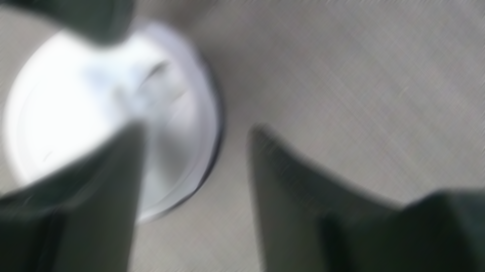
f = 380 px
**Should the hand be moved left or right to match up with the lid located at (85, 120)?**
Left

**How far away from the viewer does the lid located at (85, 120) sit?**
0.156 m

